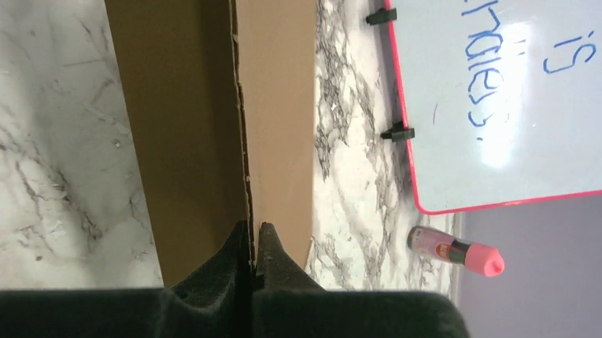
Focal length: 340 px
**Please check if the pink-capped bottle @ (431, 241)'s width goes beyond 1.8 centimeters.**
yes

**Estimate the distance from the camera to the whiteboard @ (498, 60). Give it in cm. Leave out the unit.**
40.1

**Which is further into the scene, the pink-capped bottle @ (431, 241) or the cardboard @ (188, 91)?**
pink-capped bottle

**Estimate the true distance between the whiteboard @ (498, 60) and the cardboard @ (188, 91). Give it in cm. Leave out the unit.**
41.7

